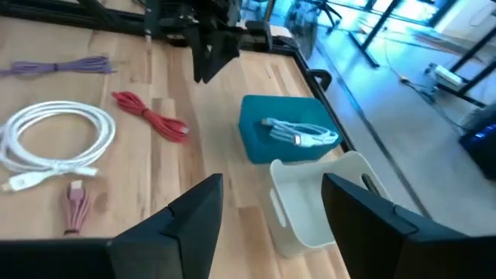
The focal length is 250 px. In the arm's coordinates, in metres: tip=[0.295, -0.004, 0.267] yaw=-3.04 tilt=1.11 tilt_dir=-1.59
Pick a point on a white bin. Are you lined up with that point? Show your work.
White bin: pixel (291, 198)
Where the gripper would land if lowered vertically: below the image
Gap right in the image ≈ 0.128 m
Gap up in the image ≈ 0.162 m
Image right, in the arm's axes = (cos(yaw), sin(yaw)) = (cos(-3.04), sin(-3.04)) = (-0.995, -0.101)
Image up, in the arm's axes = (-sin(yaw), cos(yaw)) = (0.101, -0.995)
Move = gap right · image right + gap up · image up = 0.128 · (-0.995, -0.101) + 0.162 · (0.101, -0.995) = (-0.111, -0.174) m
New position = tip + move = (0.295, -0.004) + (-0.111, -0.174) = (0.184, -0.178) m
Length of the move = √((-0.111)² + (-0.174)²) = 0.206 m
Lined up (within 0.02 m)? 0.206 ≥ 0.02, so no
